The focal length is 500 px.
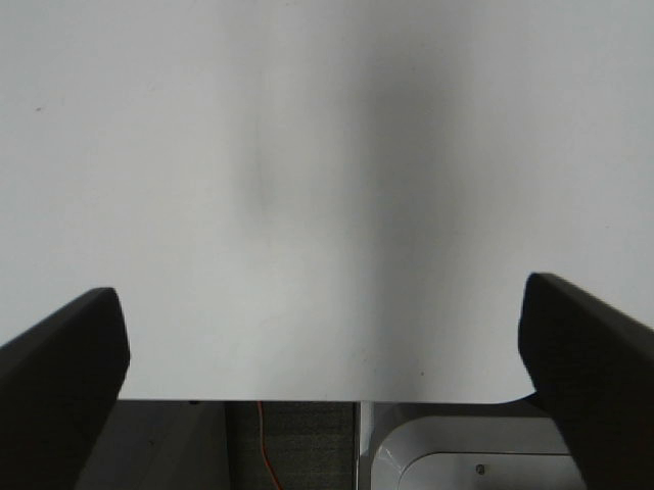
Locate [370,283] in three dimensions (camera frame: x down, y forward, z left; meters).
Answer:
(0.032, 0.262, -0.024)

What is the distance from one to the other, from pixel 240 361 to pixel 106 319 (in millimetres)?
168

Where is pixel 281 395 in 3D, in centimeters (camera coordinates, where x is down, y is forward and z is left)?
(9.3, 27.2, 2.3)

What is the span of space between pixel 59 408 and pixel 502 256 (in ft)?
0.710

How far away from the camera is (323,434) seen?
3.828 feet

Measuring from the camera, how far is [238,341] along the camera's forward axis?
0.268 meters

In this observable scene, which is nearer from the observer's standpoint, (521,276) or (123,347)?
(123,347)

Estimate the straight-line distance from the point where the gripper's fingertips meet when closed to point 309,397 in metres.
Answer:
0.164

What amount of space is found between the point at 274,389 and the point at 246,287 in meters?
0.058

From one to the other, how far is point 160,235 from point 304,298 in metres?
0.081

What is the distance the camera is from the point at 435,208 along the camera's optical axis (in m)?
0.255

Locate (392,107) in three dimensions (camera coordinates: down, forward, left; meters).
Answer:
(-0.057, 0.248, -0.033)

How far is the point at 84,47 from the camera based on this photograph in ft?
0.812

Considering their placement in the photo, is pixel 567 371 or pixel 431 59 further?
pixel 431 59

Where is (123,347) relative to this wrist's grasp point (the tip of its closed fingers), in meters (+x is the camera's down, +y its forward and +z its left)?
(-0.002, -0.001, 0.047)

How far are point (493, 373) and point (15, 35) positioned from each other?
0.966ft

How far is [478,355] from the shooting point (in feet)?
0.874

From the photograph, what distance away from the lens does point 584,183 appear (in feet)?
0.824

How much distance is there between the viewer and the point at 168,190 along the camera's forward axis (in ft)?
0.842

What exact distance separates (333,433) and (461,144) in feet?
3.459

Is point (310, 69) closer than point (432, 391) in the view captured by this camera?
Yes

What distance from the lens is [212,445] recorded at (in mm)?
950

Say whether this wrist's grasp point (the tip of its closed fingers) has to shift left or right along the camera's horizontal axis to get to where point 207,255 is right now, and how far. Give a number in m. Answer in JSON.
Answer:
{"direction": "left", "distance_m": 0.061}

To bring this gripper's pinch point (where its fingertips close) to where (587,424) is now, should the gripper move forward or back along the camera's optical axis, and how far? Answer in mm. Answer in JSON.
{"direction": "back", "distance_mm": 21}

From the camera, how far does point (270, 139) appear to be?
0.252m
